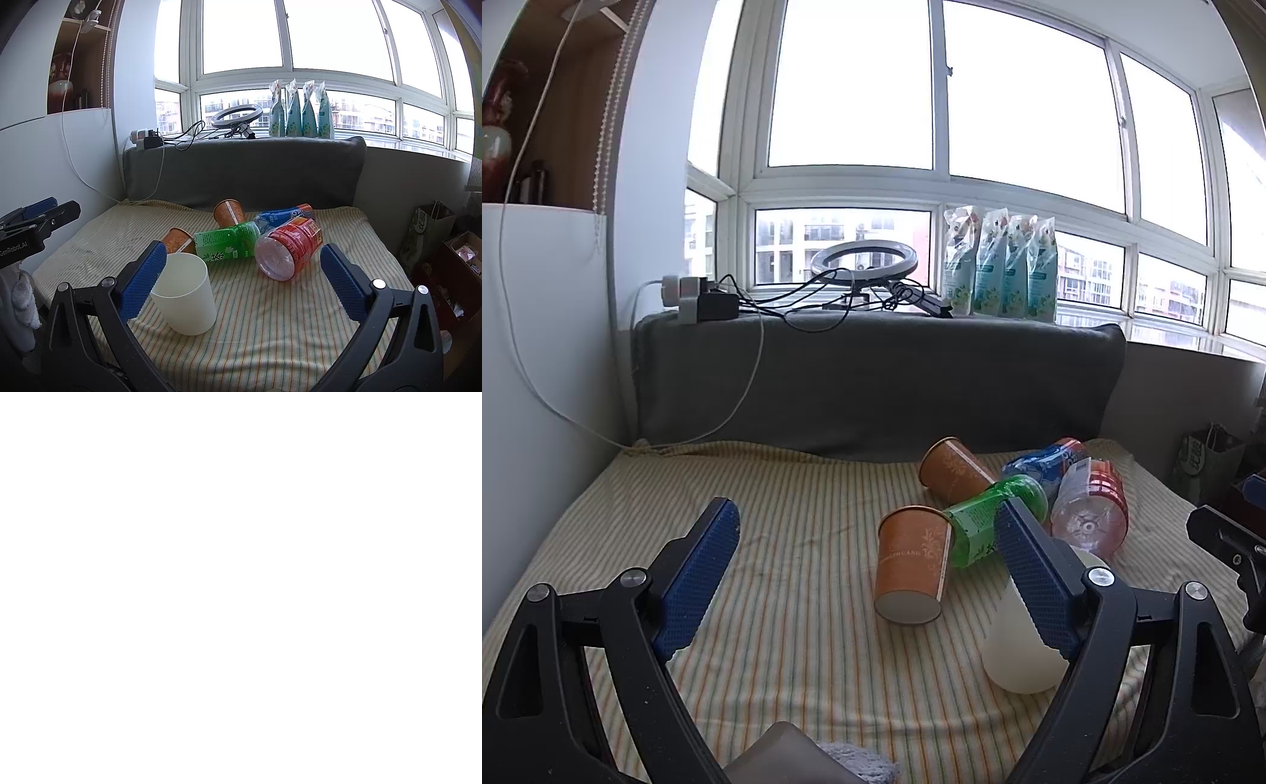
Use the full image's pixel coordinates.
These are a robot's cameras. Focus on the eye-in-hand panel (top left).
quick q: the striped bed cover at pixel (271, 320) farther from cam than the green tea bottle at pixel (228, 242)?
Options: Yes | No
No
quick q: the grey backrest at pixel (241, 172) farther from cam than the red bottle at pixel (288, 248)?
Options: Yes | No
Yes
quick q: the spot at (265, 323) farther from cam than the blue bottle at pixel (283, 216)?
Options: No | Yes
No
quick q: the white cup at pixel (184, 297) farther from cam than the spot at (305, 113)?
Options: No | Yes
No
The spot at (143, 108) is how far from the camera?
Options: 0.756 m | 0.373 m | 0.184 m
0.756 m
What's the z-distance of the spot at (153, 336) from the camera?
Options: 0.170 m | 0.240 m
0.170 m
